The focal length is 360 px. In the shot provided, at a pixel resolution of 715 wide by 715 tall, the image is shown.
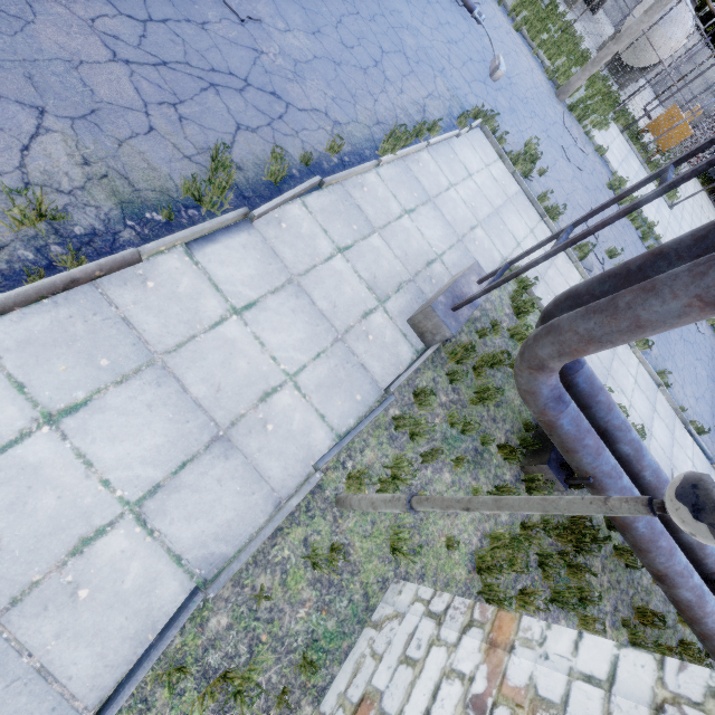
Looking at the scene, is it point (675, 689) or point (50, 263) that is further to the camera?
point (50, 263)

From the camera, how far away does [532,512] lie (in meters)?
2.21

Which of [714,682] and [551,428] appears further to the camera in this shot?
[551,428]

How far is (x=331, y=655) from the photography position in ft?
11.9

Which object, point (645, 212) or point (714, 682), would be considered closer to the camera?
point (714, 682)

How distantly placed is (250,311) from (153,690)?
11.7 feet

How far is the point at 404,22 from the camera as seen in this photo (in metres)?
9.19

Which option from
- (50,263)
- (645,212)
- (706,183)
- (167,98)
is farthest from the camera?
(706,183)

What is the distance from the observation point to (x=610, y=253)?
11.6 m

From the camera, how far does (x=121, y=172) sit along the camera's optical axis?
4043mm

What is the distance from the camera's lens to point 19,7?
4023 mm

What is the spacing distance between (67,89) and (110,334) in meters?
2.96

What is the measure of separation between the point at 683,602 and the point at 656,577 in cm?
51

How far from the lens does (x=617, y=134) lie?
18281 mm

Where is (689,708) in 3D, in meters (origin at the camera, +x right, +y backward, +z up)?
(1.76, -1.89, -1.86)

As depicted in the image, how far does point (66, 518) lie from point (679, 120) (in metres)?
28.0

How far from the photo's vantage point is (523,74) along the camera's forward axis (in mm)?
13125

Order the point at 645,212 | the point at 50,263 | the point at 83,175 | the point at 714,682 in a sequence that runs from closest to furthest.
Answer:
the point at 714,682 < the point at 50,263 < the point at 83,175 < the point at 645,212

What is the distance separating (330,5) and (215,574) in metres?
10.4

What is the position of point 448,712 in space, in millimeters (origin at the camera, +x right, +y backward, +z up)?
(673, -2641, -2620)

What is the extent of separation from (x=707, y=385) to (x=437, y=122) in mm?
13661

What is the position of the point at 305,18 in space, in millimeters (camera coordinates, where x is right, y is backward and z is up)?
(-1004, -6906, 6550)

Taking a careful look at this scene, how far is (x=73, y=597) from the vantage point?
2.79 metres
